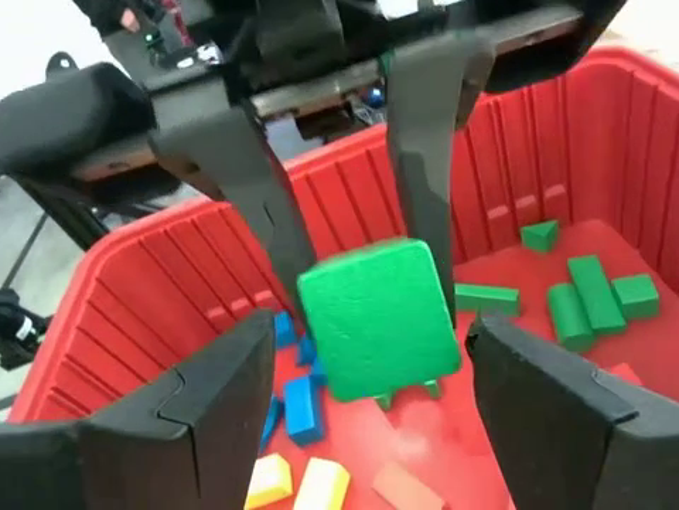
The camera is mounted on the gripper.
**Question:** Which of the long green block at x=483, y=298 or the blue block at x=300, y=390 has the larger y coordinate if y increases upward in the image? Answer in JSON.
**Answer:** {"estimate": "the long green block"}

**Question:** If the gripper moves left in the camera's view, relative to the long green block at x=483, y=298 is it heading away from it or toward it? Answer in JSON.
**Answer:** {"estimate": "away from it"}

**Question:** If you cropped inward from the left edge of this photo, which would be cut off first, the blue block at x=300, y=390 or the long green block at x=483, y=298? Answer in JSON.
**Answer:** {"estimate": "the blue block"}

